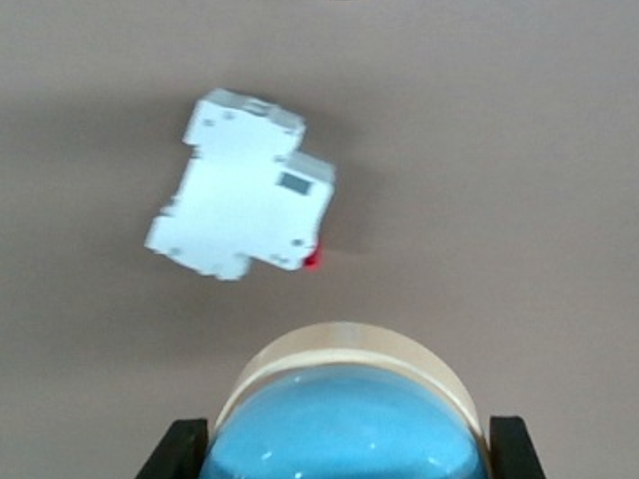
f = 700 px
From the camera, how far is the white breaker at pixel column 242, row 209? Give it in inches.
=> Close to 12.3 in.
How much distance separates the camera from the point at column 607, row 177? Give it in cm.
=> The camera is 33.3 cm from the point at column 607, row 177.
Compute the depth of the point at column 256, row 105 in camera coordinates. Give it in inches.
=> Somewhere near 12.4 in.
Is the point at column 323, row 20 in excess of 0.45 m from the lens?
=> nope
